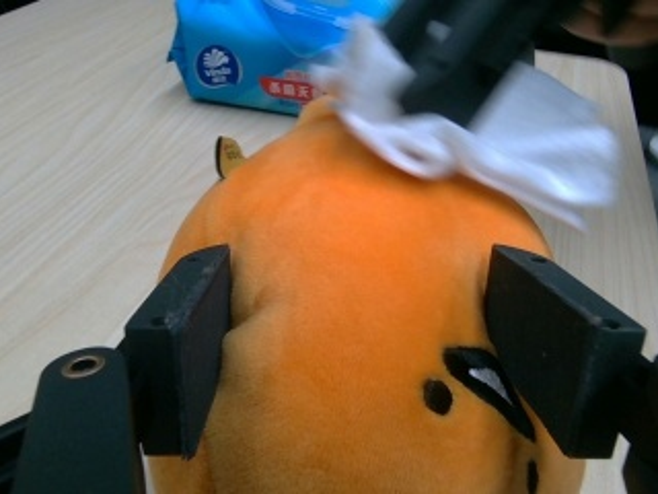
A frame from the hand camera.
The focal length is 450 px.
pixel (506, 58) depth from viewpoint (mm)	107
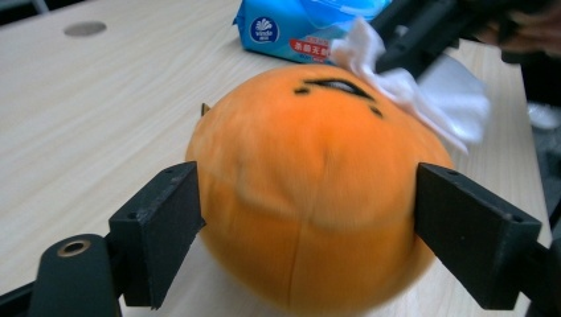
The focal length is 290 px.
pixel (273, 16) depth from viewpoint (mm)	302
